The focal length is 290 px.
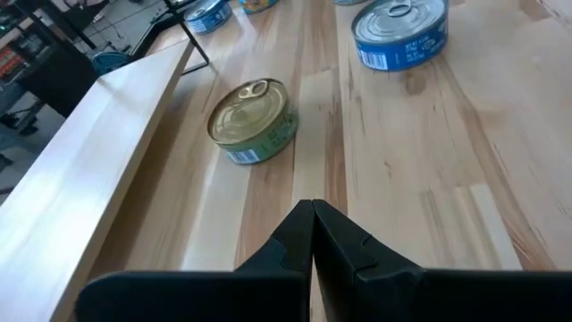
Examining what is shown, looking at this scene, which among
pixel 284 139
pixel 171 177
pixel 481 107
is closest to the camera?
pixel 481 107

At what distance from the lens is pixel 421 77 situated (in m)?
0.25

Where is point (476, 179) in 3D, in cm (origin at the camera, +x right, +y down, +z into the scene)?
(11.9, 1.0, 18.1)

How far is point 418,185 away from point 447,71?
0.12 meters

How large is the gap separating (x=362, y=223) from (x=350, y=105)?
4.67 inches

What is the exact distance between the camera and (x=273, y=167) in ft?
0.85

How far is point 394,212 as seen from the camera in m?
0.19

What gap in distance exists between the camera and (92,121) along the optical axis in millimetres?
382

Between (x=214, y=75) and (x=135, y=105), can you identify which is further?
(x=214, y=75)

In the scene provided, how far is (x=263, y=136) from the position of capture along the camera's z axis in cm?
24.9

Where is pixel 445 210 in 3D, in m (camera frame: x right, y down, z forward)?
(0.097, 0.029, 0.177)

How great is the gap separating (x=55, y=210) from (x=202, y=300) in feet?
1.08

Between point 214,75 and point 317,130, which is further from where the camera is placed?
point 214,75

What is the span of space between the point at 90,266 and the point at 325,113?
236 millimetres

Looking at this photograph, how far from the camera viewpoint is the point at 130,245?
10.78 inches

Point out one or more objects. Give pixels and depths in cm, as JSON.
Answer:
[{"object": "gold-lidded tin", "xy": [250, 121], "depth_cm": 25.4}]

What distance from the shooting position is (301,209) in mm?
95

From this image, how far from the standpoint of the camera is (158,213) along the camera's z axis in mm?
286
